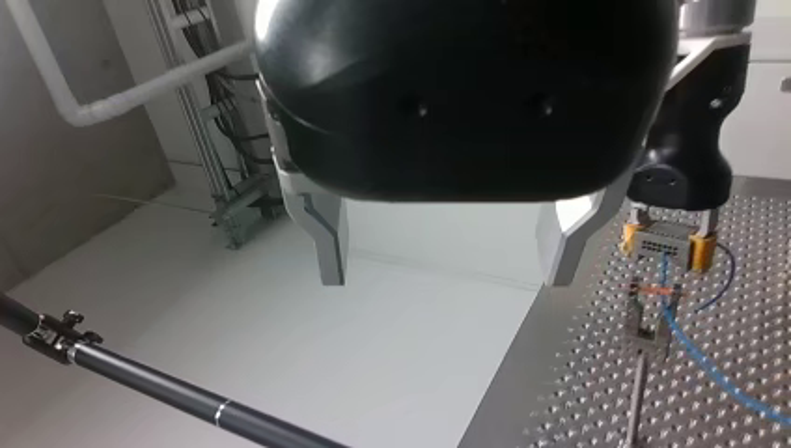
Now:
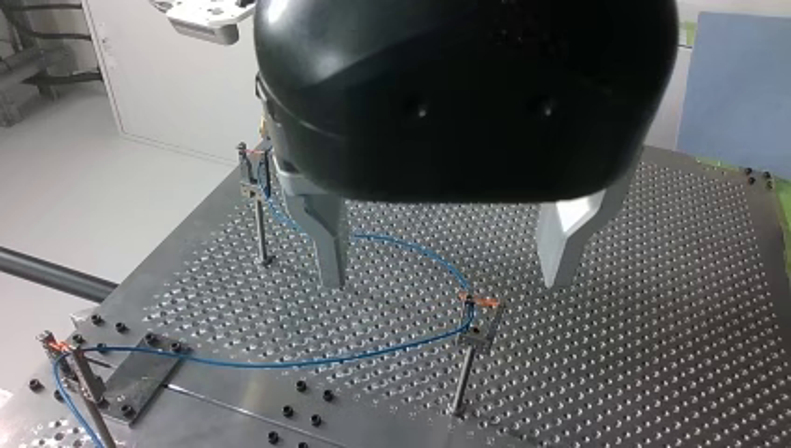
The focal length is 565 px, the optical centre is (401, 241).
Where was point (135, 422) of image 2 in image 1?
out of view
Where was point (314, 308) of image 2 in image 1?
out of view
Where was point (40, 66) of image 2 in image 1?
[263, 190]
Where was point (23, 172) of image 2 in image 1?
[251, 293]
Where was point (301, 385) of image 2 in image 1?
out of view
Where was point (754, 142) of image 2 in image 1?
out of view
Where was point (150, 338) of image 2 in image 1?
out of view
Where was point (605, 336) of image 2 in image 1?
out of view
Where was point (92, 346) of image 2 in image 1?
out of view
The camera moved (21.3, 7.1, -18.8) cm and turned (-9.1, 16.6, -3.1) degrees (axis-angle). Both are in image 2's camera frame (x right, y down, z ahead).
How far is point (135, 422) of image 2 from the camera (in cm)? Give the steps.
Match in image 1: out of view, so can't triangulate
Depth ≈ 54.0 cm
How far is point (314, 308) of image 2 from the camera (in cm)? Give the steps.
Match in image 1: out of view, so can't triangulate
Depth ≈ 66.4 cm
